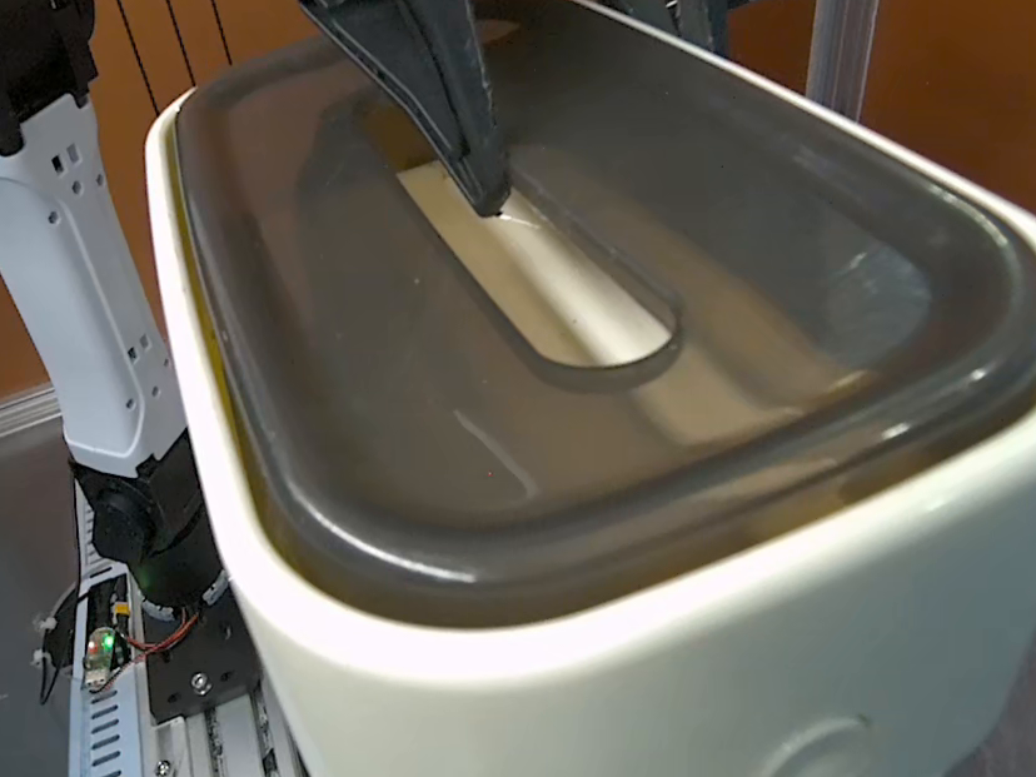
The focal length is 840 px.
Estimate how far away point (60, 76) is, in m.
0.36
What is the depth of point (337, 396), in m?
0.11
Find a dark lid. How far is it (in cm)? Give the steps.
Pixel: (673, 333)
Opposite edges: (227, 395), (917, 172)
Apparent span = √((917 - 227)² + (395 - 172)²) = 725 px
True span ≈ 10.4 cm
Distance from the camera = focal length · true span / apparent span = 840 · 10.4 / 725 = 12.0 cm
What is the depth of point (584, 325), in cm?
13.8
